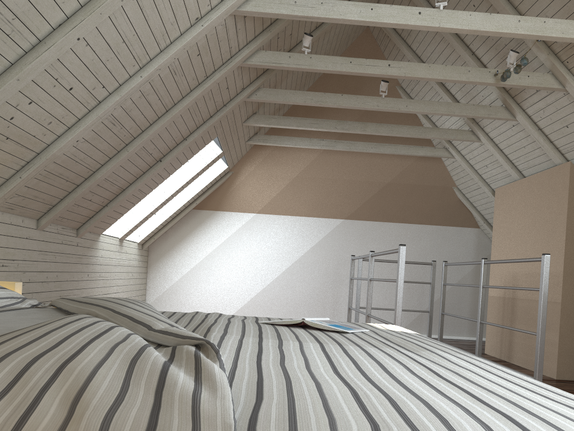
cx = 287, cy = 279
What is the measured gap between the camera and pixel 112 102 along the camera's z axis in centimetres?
228

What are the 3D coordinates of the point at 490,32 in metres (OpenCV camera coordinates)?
(1.01, -1.22, 2.44)

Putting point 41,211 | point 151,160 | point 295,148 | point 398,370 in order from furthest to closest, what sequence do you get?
point 295,148
point 151,160
point 41,211
point 398,370

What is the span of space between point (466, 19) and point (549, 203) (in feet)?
6.00

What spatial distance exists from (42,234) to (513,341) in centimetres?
363

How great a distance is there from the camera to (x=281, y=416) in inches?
22.9

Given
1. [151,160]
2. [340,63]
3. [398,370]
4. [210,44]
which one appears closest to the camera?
[398,370]

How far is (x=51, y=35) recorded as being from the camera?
1678mm

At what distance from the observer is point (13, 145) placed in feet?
6.81

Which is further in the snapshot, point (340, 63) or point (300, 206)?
point (300, 206)

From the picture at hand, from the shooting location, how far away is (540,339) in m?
2.71

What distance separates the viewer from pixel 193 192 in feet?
16.7

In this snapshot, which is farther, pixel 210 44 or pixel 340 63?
pixel 340 63

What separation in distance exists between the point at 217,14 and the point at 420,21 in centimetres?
98

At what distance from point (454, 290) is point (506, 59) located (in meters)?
2.91

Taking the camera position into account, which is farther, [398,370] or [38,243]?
[38,243]

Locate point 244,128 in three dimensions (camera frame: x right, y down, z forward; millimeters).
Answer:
(-376, -1327, 4324)

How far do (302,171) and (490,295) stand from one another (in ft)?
7.45

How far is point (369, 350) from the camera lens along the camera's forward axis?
1098 mm

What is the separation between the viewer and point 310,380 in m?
0.76

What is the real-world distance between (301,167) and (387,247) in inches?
53.2

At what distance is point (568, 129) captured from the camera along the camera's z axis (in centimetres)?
336

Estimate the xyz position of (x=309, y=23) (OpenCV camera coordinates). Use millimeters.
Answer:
(150, -1729, 3329)
